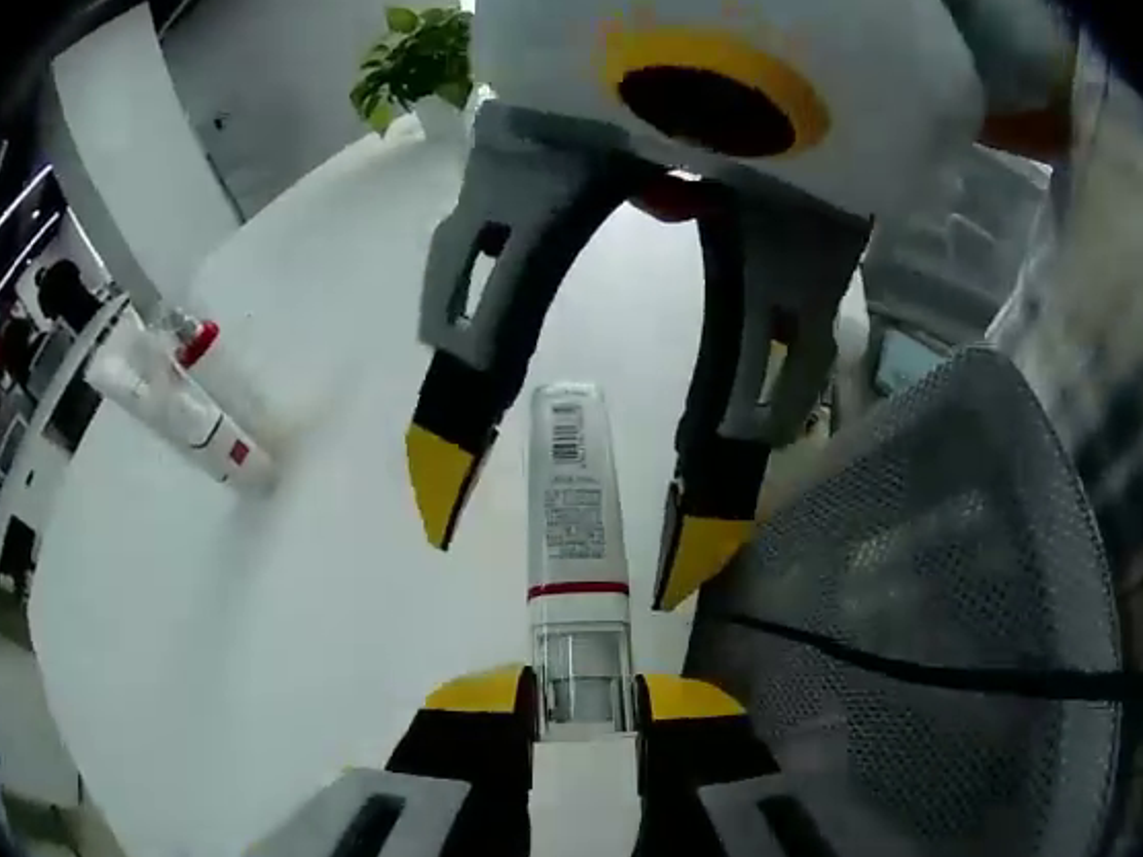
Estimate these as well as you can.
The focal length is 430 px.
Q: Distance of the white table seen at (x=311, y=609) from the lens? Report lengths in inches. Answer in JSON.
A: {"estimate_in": 9.3}
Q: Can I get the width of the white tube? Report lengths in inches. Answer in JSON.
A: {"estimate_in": 1.0}
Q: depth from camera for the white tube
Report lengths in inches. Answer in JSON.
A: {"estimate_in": 4.9}
